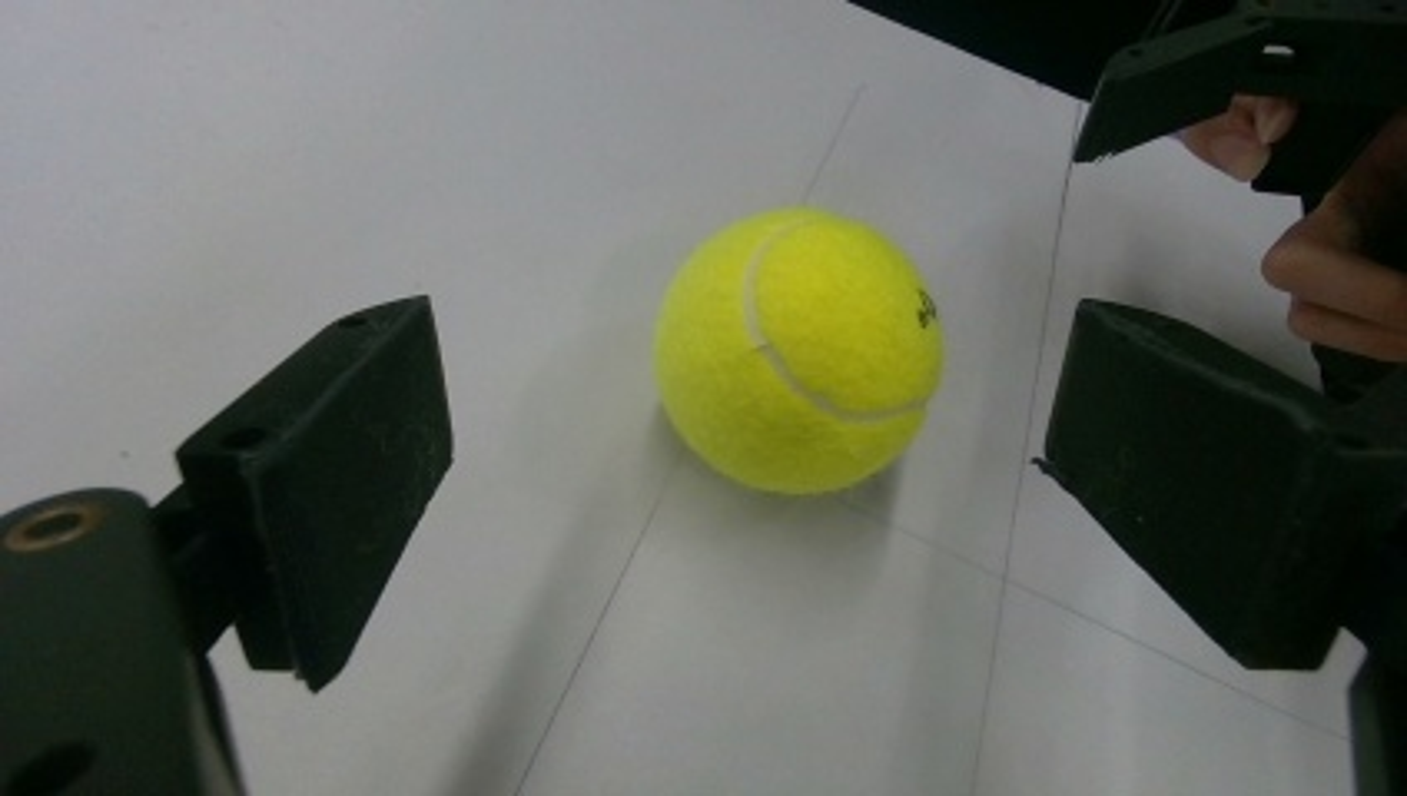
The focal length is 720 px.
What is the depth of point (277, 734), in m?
0.138
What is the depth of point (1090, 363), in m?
0.093
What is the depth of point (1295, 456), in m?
0.066
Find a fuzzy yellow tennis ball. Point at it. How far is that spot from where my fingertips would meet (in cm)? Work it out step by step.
Where the fingertips would meet: at (734, 366), depth ~ 10.8 cm
Fuzzy yellow tennis ball: at (798, 336), depth ~ 14.3 cm
Forward = object depth - fingertip depth = 14.3 - 10.8 = 3.5 cm
Right of the fingertips ~ 1.4 cm
Down from the fingertips ~ -0.8 cm
Total distance = sqrt(forward**2 + right**2 + down**2) = sqrt(3.5**2 + 1.4**2 + (-0.8)**2) = 3.9 cm
